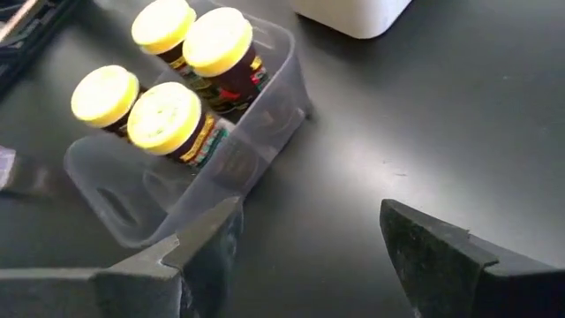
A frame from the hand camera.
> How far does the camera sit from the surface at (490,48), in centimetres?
23.8 cm
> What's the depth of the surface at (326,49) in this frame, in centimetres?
29.8 cm
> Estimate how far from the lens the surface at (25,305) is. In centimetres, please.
3.4 cm
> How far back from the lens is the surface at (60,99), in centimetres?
43.8 cm
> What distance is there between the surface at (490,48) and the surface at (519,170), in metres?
0.110 m
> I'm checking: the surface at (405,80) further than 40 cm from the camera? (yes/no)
No
